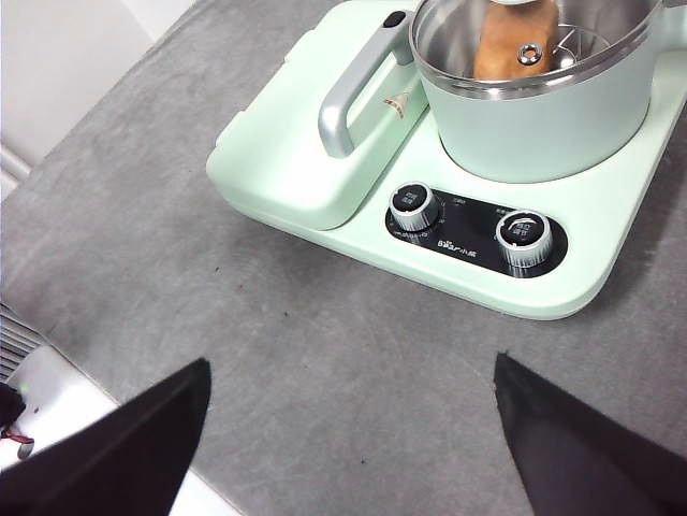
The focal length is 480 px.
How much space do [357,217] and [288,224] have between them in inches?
2.79

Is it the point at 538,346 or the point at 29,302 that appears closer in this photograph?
the point at 538,346

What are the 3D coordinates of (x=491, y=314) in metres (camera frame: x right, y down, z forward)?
(0.105, 0.044, 0.365)

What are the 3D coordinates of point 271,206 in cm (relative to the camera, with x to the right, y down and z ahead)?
(-7.0, -4.3, 41.9)

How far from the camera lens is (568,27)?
0.365 metres

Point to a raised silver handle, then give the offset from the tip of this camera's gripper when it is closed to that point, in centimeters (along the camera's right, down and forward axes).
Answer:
(352, 83), offset (-0.1, -16.4, 25.3)

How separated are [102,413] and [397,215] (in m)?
0.336

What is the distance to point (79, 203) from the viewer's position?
2.220 feet

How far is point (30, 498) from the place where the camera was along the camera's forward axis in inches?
2.64

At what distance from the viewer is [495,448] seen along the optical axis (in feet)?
1.035

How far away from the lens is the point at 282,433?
0.377m

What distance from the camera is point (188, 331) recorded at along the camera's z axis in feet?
1.551

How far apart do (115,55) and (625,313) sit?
1499mm

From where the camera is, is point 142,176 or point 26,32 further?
point 26,32

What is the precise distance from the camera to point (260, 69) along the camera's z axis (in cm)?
69.1

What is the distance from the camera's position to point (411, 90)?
414 mm

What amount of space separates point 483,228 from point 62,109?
4.837 ft

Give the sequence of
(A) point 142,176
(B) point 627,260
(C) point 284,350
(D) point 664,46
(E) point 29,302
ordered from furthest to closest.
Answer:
(A) point 142,176
(E) point 29,302
(C) point 284,350
(B) point 627,260
(D) point 664,46
